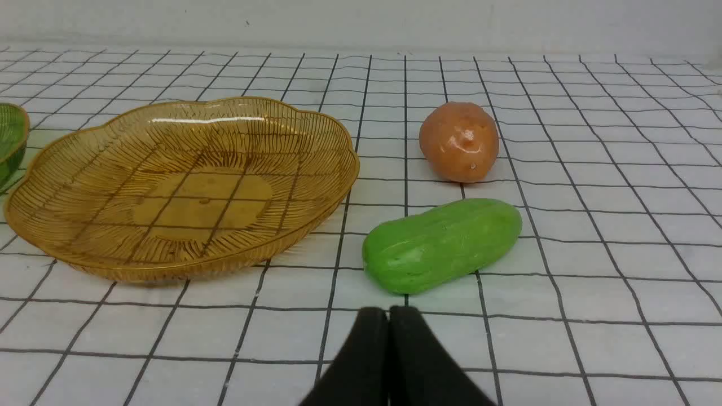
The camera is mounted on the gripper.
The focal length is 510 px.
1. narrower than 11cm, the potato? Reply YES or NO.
YES
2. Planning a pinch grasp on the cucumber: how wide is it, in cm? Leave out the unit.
5.1
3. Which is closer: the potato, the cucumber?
cucumber
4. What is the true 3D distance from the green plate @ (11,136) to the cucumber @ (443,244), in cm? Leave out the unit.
38.0
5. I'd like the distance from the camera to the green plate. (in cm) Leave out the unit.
43.8
